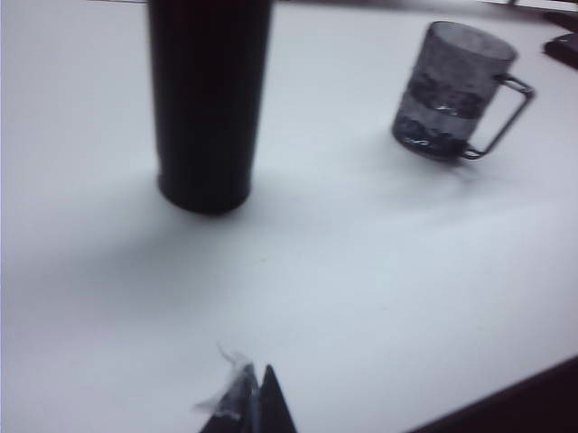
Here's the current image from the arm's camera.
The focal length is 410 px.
distance camera the spot at (244, 26) -> 19.7 cm.
Next, the distance between the spot at (244, 26) and the spot at (46, 207). -> 15.8 cm.
Where along the depth axis is the spot at (99, 212), counting from the camera? -> 25.1 cm.
In this picture, how far from the camera is the spot at (134, 245)? -> 23.8 cm.
the depth at the spot at (46, 207)? -> 24.5 cm.
What's the distance to the spot at (302, 263) from the camera position? -> 25.3 cm.
What's the camera's distance to the spot at (474, 313)? -> 25.3 cm.
distance from camera to the spot at (4, 187)? -> 25.0 cm.
